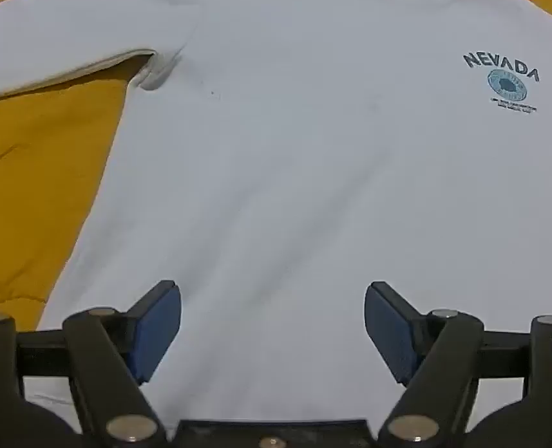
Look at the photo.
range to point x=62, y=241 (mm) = 259
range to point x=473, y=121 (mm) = 312
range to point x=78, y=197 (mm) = 272
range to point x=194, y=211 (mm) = 262
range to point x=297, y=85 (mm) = 309
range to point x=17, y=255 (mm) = 251
